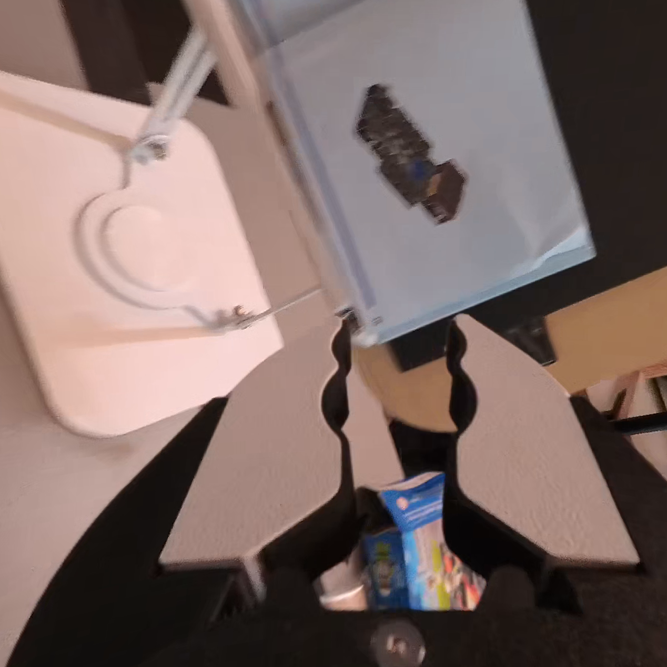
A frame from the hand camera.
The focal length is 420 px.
Estimate depth: the point at (89, 20). Round it. Spell it out.
thirty-five centimetres
what is distance of the point at (76, 634) to the camera
Round it. Spell it out.
six centimetres
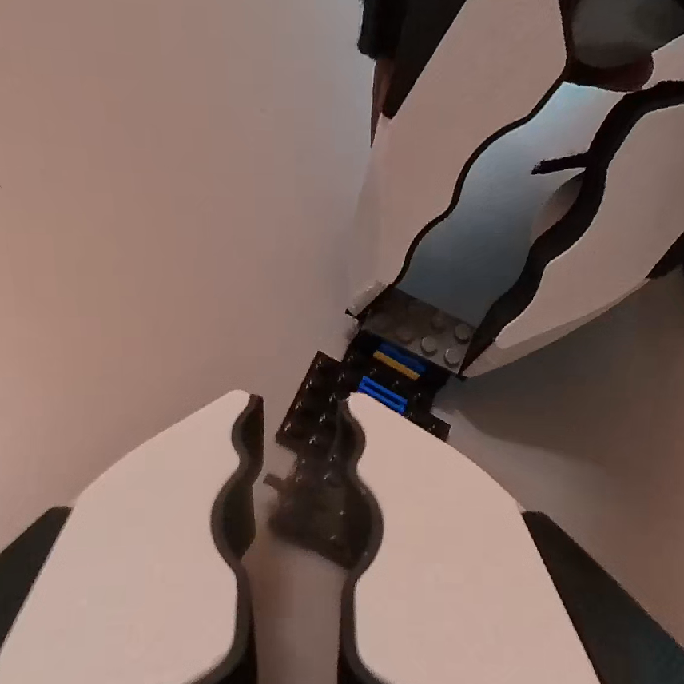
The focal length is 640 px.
Estimate depth: the point at (191, 618). Round it. Spell it out.
seven centimetres
what is distance of the point at (481, 638) to the camera
Round it. Spell it out.
seven centimetres
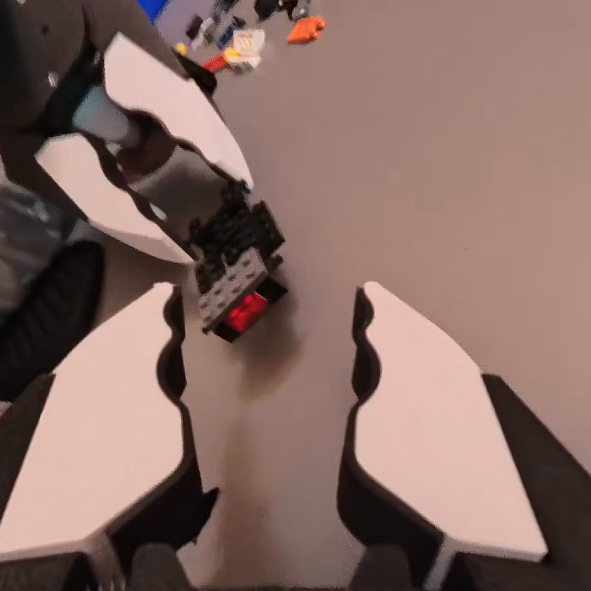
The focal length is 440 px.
Estimate depth: the point at (233, 305). Round it. Spell it out.
sixteen centimetres
what is distance of the point at (539, 283) to the camera
Round it. Spell it out.
fifteen centimetres
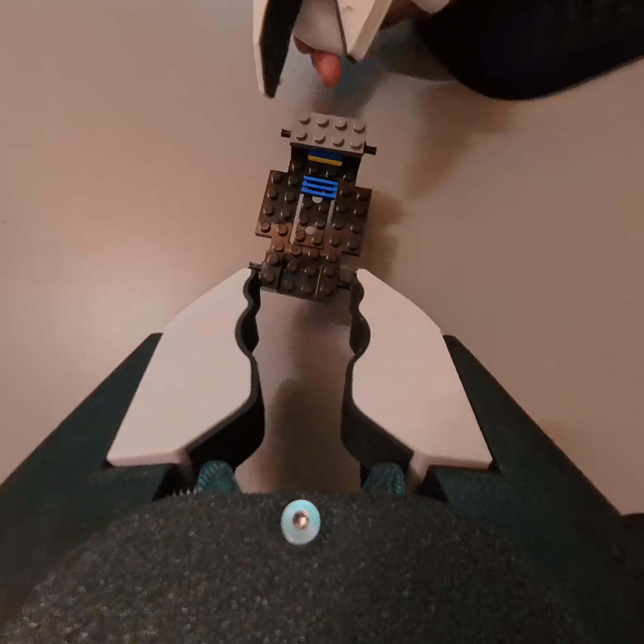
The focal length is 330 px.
Estimate depth: the point at (83, 193). Round it. Spell it out.
eighteen centimetres
what is distance of the point at (49, 115) to the camera
Round it. Spell it out.
nineteen centimetres
